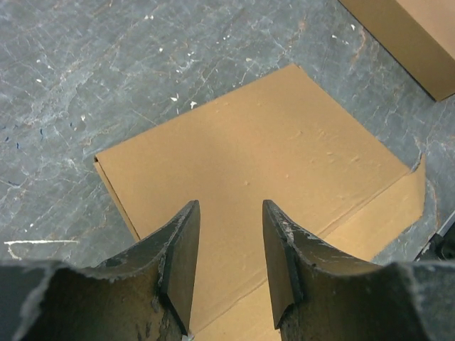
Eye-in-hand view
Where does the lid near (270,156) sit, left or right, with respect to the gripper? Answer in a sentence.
Aligning the TCP with the lid near (270,156) requires a shift to the right.
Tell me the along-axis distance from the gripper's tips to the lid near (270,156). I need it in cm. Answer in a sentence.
Moving straight along its axis, the tool tip reaches the level of the lid near (270,156) after 11 centimeters.
